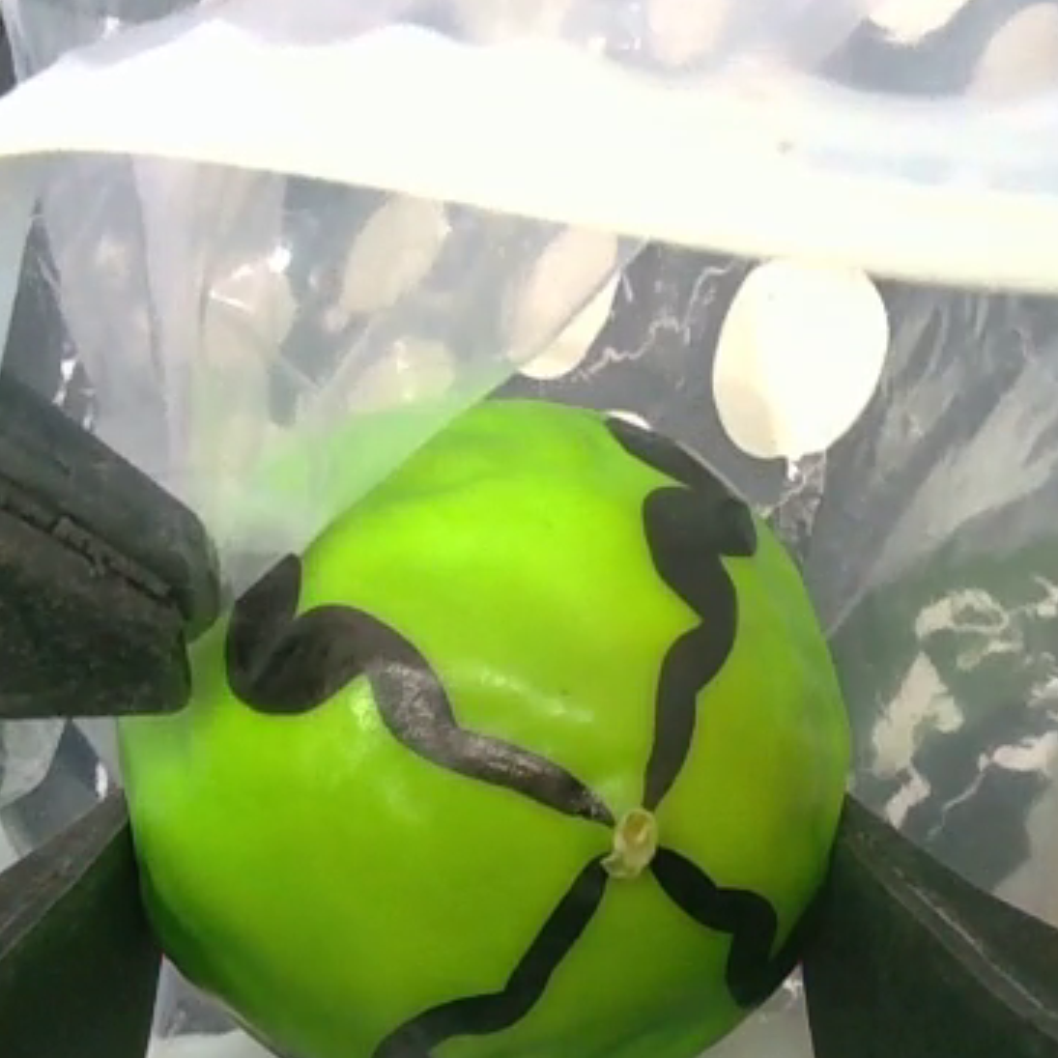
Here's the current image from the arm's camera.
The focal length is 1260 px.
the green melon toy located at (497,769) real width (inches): 3
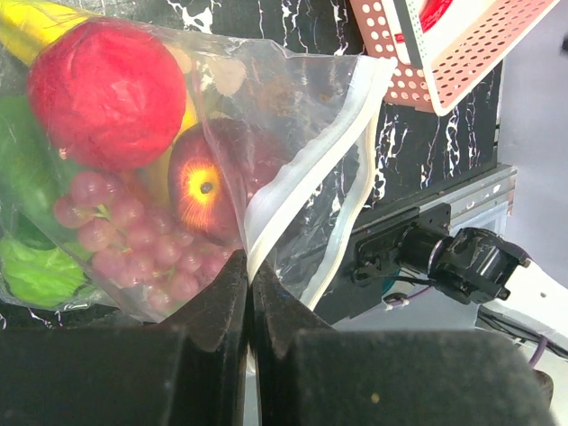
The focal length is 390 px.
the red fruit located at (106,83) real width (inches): 3
